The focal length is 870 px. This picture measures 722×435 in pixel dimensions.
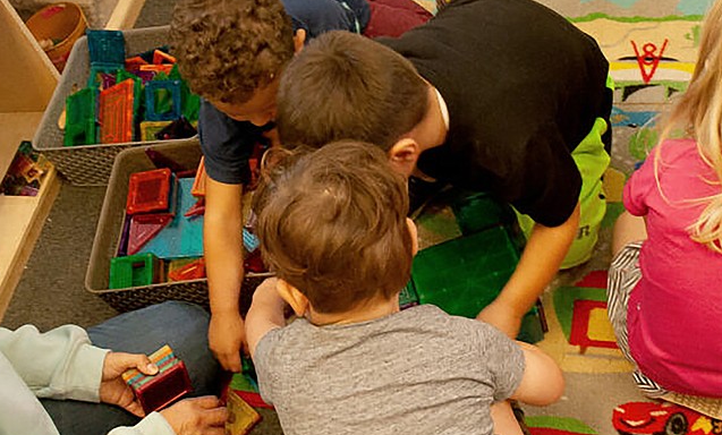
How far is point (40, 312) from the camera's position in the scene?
1906 mm

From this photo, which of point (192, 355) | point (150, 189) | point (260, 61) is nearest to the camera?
point (260, 61)

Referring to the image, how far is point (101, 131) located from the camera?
2034mm

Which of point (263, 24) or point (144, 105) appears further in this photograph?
point (144, 105)

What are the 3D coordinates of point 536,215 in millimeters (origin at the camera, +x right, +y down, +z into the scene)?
(268, -2, 1359)

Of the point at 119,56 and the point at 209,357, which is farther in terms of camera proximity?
the point at 119,56

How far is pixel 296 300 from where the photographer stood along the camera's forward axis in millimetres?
1104

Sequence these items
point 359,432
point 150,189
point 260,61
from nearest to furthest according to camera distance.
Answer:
point 359,432 → point 260,61 → point 150,189

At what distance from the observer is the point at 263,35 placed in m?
1.29

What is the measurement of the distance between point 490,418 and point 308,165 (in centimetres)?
39

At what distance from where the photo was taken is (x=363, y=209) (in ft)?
3.39

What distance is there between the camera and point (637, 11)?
208 centimetres

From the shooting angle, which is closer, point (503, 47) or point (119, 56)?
point (503, 47)

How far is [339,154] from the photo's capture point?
106 cm

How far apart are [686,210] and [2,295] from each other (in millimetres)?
1456

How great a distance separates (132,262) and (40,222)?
41 centimetres

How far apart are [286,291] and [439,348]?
0.67 ft

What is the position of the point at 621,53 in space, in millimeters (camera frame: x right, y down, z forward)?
(581, -366, 2005)

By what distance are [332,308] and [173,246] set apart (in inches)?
34.9

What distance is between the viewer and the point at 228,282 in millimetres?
1585

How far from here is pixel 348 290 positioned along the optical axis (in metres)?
1.03

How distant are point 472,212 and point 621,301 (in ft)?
1.00

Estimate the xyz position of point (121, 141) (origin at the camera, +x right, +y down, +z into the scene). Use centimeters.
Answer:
(-56, -18, 201)
